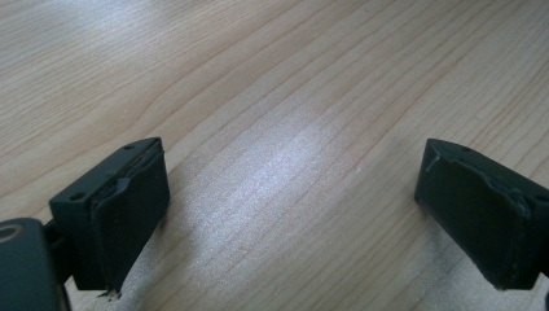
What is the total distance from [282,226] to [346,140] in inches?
1.67

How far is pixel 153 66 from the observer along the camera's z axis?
124mm

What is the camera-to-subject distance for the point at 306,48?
13.0 centimetres

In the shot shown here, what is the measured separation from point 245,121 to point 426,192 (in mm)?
70

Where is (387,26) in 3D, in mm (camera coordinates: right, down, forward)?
(56, -63, 137)

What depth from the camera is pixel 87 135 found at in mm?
110

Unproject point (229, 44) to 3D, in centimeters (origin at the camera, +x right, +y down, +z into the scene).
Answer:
(-2.1, -5.1, 13.0)

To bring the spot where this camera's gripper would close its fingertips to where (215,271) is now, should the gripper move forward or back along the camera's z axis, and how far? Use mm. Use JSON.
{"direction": "back", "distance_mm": 19}

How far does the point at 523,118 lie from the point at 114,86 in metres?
0.175

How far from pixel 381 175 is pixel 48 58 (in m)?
0.151

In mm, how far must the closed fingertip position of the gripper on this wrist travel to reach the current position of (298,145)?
6

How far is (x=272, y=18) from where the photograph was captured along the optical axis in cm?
13.7

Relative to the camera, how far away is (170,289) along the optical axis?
3.54 inches

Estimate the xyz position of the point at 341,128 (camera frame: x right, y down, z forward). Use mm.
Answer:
(27, -11, 114)

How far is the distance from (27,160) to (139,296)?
0.068m

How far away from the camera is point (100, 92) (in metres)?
0.118

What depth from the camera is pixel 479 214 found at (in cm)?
6.8

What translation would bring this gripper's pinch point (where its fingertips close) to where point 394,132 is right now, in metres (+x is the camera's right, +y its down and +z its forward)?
(0.039, -0.011, 0.003)

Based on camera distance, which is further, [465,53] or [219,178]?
[465,53]

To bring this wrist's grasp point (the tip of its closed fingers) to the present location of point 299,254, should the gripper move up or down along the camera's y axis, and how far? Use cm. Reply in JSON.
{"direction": "down", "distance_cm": 3.2}

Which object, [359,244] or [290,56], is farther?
[290,56]

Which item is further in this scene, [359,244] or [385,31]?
[385,31]

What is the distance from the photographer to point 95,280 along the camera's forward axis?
0.060m

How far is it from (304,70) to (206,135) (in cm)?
5.2

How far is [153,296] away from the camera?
8.9 centimetres
